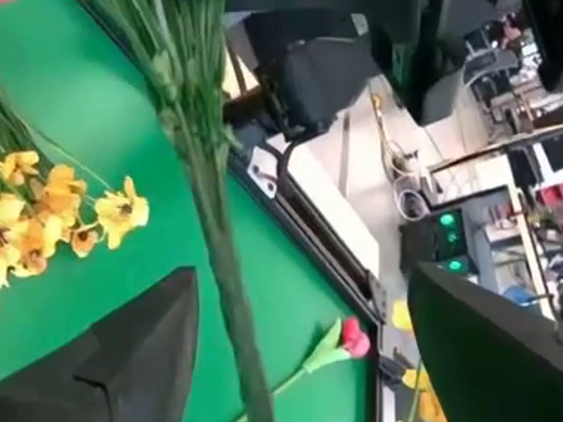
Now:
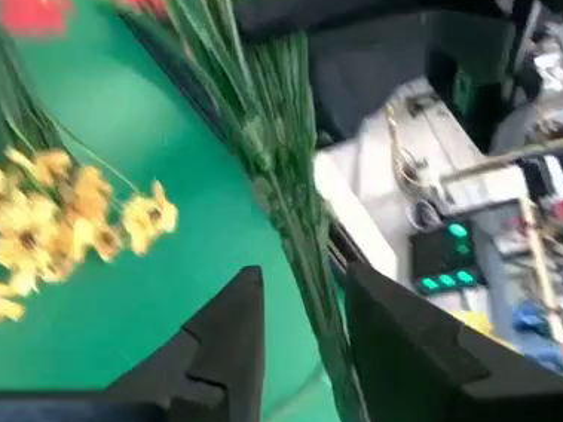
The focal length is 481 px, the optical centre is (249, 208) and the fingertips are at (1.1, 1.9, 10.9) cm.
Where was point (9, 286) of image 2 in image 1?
out of view
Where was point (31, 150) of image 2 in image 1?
[2, 151]
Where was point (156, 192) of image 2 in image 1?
[127, 188]
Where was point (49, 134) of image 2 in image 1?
[21, 136]
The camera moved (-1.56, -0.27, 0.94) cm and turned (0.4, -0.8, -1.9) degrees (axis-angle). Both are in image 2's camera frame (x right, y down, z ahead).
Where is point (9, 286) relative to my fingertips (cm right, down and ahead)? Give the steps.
Match in image 1: out of view, so can't triangulate
Depth ≈ 25.7 cm
Right of the camera = (x - centre x) * depth / focal length = (9 - 249) * 25.7 / 481 = -12.8 cm
Down from the camera = (y - centre y) * depth / focal length = (286 - 208) * 25.7 / 481 = 4.2 cm
From the fingertips = (right, down, depth) - fingertips = (-12.8, 4.2, 25.7) - (1.1, 1.9, 10.9) = (-13.9, 2.3, 14.8) cm
Would the fingertips close on that exact spot? no
